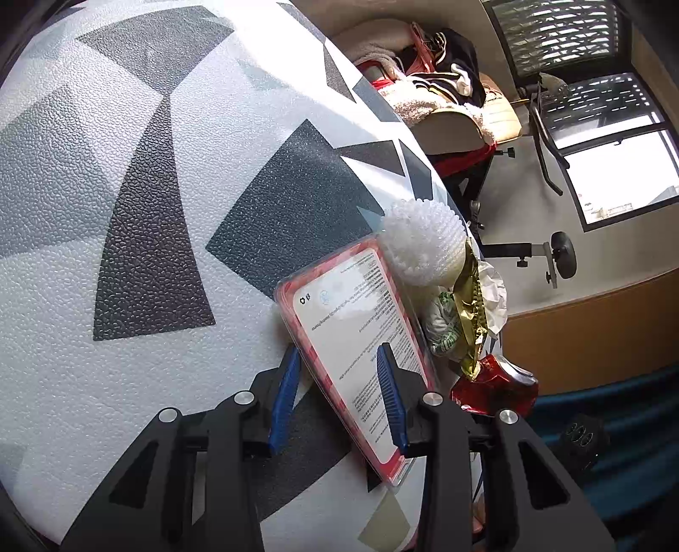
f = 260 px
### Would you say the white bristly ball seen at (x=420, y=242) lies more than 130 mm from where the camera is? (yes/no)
yes

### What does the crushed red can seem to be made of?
It seems to be made of thin, shiny metal.

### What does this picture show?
A gripper with two black and blue fingers reaches over a geometric-patterned surface towards a red-edged package with a printed label, with a white bumpy ball, a gold wrapper and other small items beside it and an exercise machine piled with clothes near a window behind.

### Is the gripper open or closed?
It is open.

